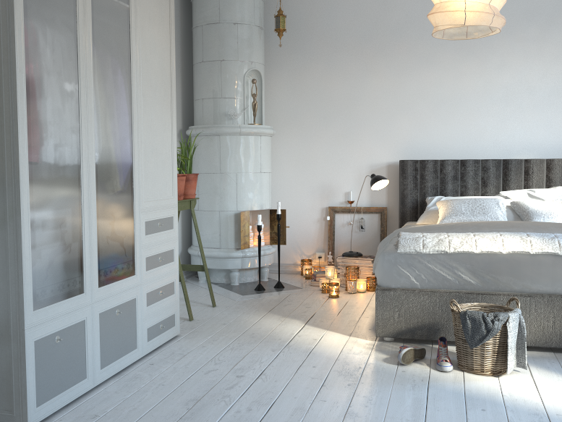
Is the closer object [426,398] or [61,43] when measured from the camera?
[426,398]

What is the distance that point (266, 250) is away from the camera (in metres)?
5.48

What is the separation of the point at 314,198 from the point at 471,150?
144cm

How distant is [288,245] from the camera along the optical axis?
6.01 metres

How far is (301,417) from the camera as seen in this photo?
2578 millimetres

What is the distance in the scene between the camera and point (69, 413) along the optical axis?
2.62 metres

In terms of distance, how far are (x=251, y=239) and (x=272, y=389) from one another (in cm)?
264

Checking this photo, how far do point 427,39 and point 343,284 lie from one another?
87.9 inches

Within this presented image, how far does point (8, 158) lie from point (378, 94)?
12.8 feet

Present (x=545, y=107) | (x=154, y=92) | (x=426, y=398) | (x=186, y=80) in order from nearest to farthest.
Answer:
(x=426, y=398)
(x=154, y=92)
(x=545, y=107)
(x=186, y=80)

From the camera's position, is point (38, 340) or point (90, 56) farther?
point (90, 56)

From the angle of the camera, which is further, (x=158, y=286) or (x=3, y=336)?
(x=158, y=286)

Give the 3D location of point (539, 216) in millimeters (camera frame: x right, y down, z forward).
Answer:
(1864, 36, 4635)

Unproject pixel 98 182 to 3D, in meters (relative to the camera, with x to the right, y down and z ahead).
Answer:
(-0.98, -0.16, 3.43)

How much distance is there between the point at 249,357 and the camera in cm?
337

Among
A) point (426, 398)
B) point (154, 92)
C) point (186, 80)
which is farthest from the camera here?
point (186, 80)

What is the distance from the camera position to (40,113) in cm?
325

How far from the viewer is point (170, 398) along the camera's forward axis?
9.14 feet

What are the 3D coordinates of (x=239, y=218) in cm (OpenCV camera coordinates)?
(-35, 6, 534)

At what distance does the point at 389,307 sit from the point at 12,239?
2.06m

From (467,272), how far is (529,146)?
2.39 m

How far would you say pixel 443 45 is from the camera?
218 inches

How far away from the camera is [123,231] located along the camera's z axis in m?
3.53
